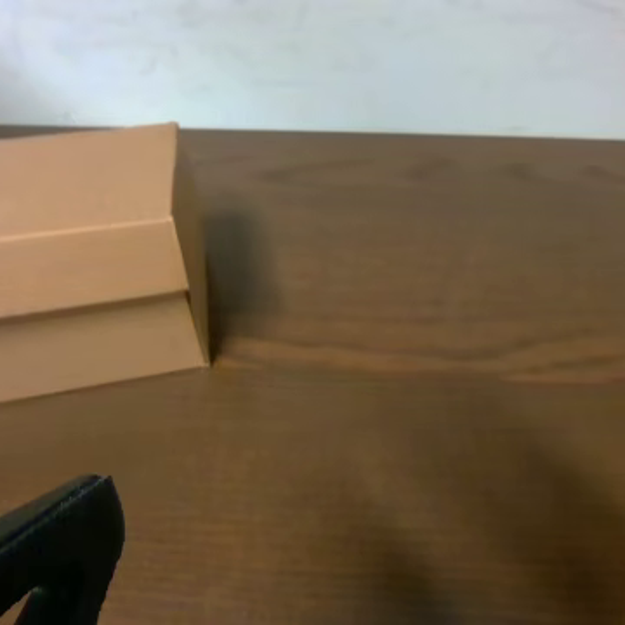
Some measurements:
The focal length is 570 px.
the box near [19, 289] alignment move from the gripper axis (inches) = left: 6.9, down: 1.2
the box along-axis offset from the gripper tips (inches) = 6.8
